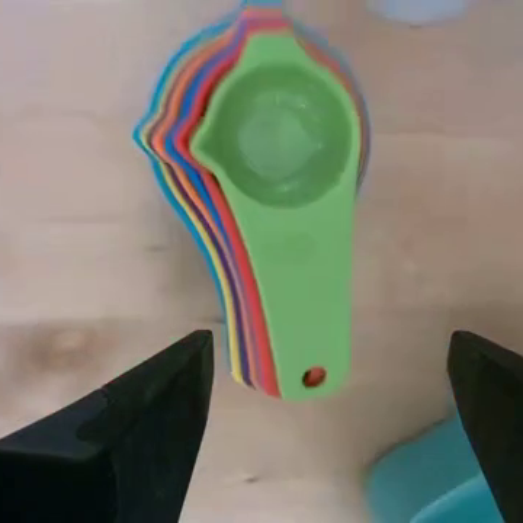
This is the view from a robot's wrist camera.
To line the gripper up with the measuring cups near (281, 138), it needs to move 1.2 cm left.
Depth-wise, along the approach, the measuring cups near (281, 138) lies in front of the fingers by 7.3 cm.
